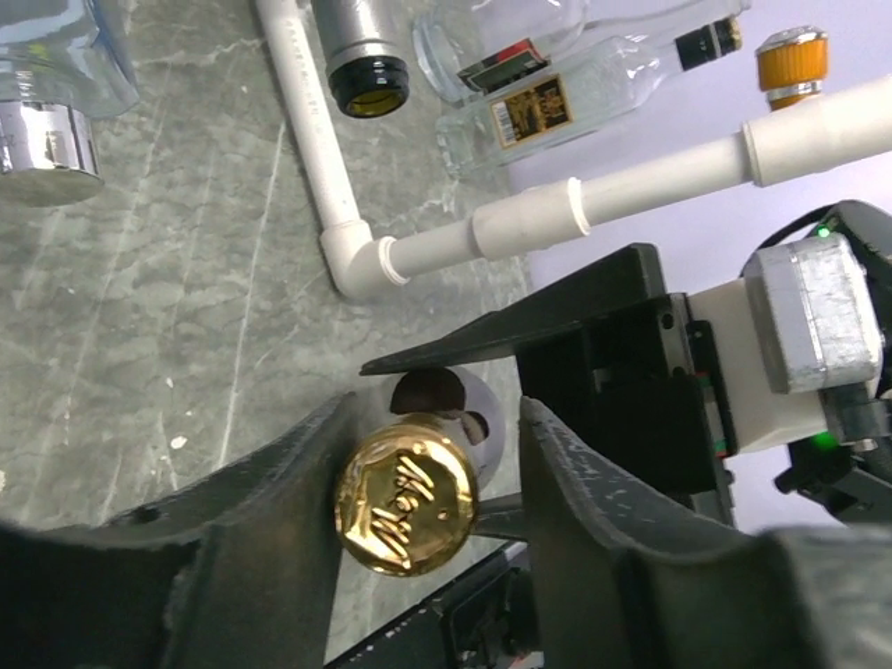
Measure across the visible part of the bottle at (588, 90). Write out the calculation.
Actual span ≈ 6.6 cm
Opposite edges: (573, 56), (604, 124)
Span in the image = √((604 - 573)² + (124 - 56)²) = 75 px
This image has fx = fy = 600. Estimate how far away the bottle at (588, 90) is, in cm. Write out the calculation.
Distance from the camera = focal length · actual span / span in the image = 600 · 6.6 / 75 = 52.8 cm
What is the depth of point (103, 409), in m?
0.257
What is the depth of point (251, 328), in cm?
33.9
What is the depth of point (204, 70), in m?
0.350
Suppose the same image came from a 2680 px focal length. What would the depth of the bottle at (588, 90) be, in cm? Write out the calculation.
Distance from the camera = focal length · actual span / span in the image = 2680 · 6.6 / 75 = 235.8 cm
